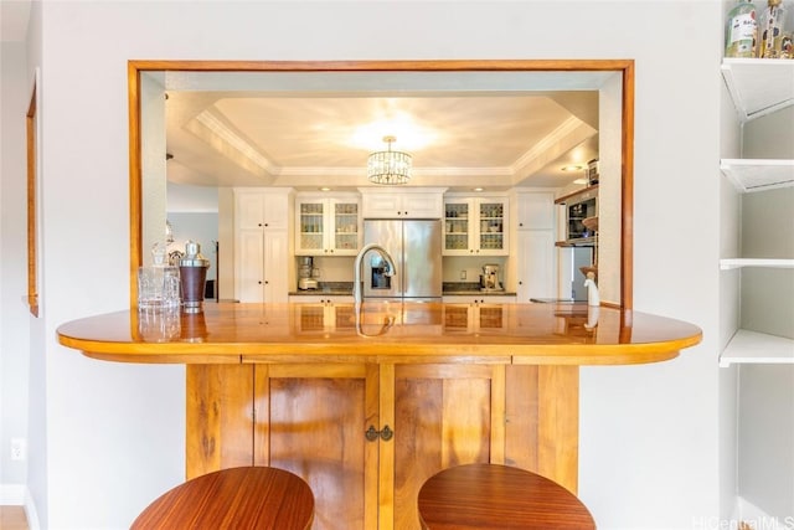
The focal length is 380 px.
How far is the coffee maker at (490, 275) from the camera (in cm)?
499.2
